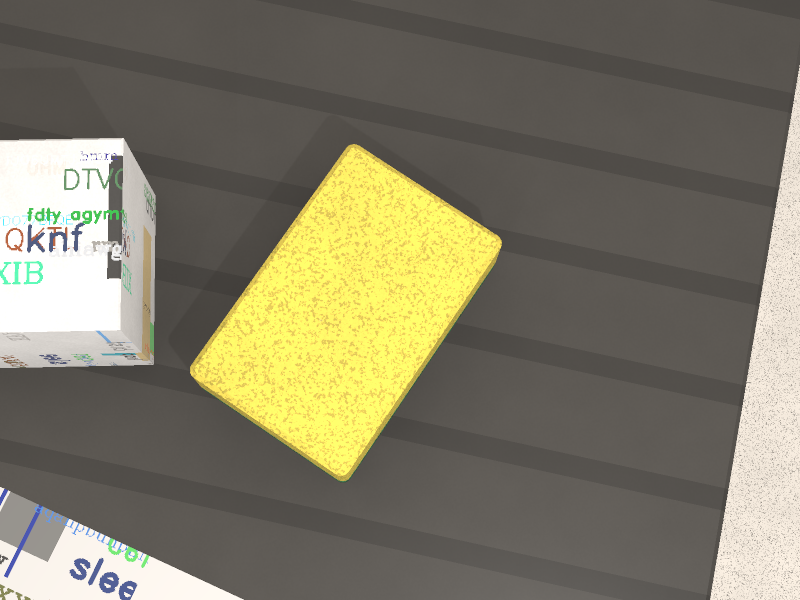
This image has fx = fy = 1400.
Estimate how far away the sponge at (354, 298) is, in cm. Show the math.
Real span ≈ 10.6 cm
Edge pixels: (265, 430), (427, 191)
Apparent span = √((427 − 265)² + (430 − 191)²) = 289 px
Depth = focal length × real span ÷ apparent span = 1400 × 10.6 ÷ 289 = 51.3 cm
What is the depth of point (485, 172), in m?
0.555
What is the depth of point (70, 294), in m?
0.468
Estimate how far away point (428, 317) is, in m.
0.507
